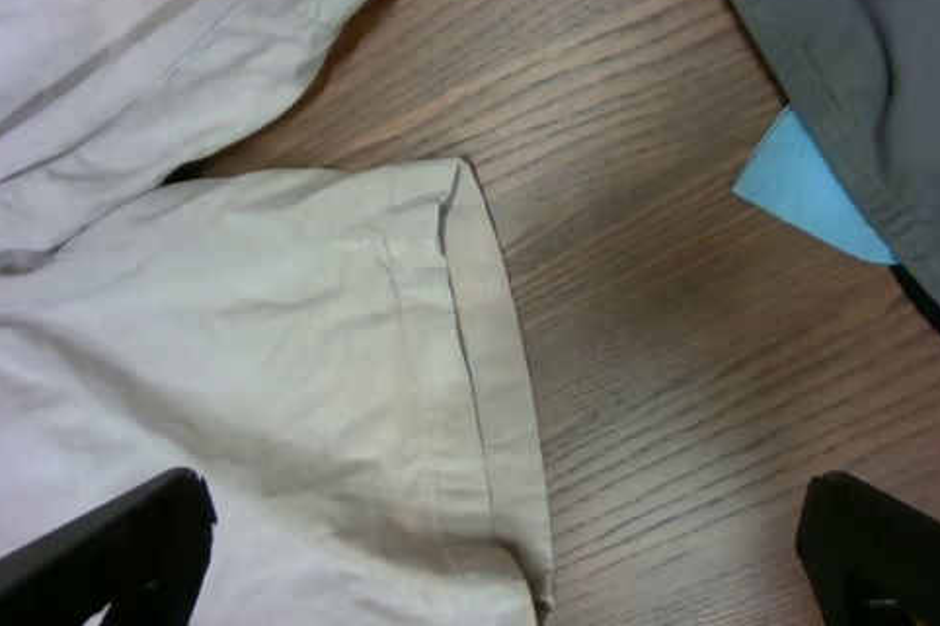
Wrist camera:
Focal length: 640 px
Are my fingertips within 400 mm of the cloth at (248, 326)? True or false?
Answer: True
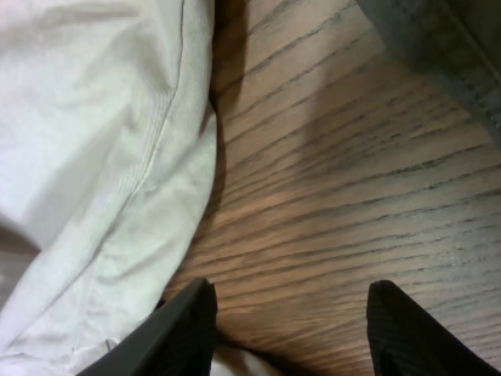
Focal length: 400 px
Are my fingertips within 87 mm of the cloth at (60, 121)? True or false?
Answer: False
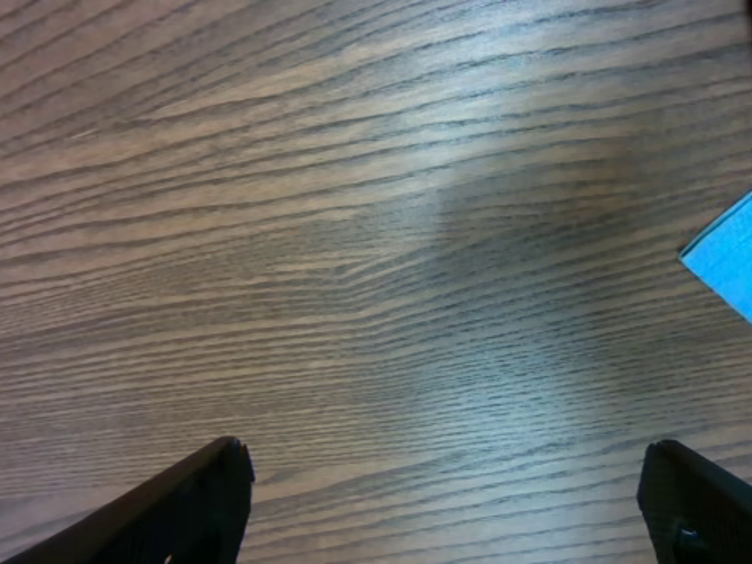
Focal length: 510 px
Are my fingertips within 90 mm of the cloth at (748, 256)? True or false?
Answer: False
